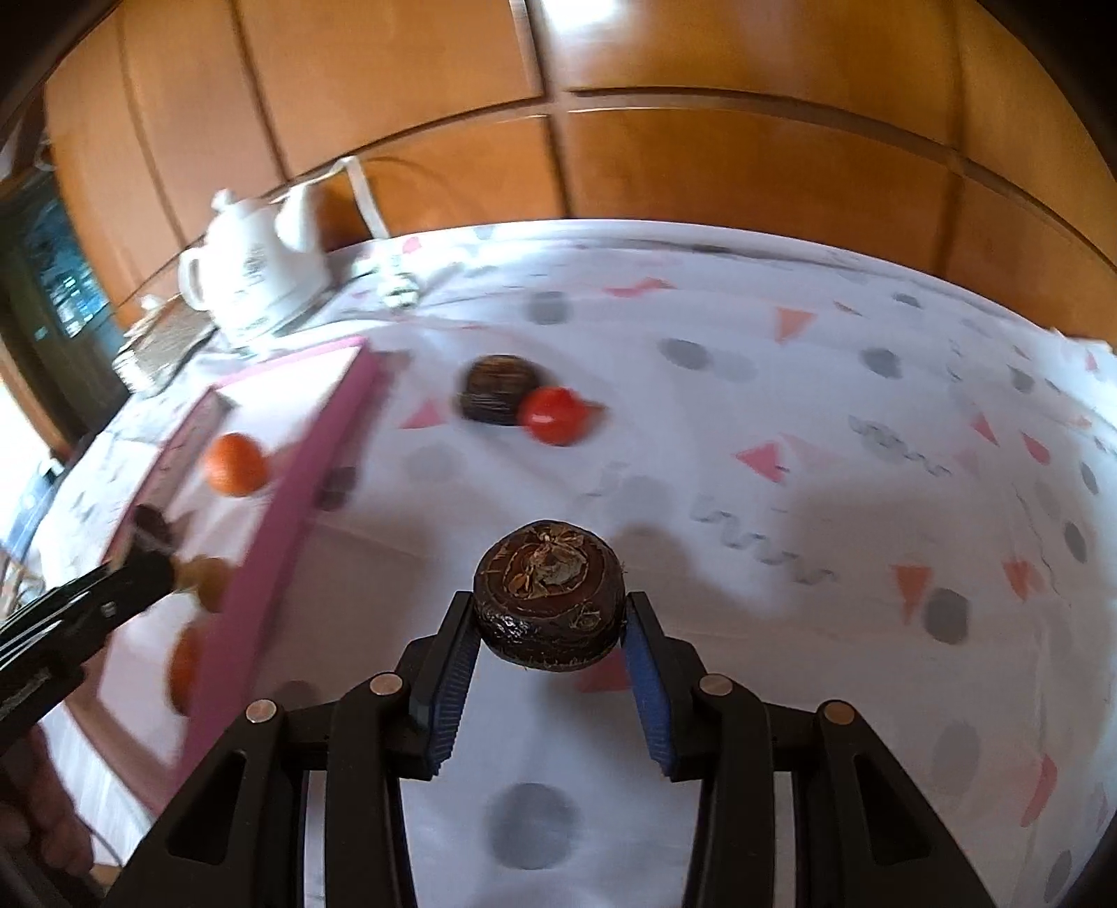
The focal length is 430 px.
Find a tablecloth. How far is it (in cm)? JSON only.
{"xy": [803, 434], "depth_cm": 19.0}
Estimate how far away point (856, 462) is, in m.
0.174
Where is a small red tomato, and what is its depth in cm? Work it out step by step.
Location: (556, 416)
Opposite edges: (529, 394), (581, 438)
Size in the image = sqrt((581 - 529)**2 + (438 - 394)**2) = 68 px
Real size ~ 3.3 cm
Distance from the camera = focal length * real size / size in the image = 430 * 3.3 / 68 = 20.9 cm
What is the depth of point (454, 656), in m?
0.087
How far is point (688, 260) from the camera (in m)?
0.305
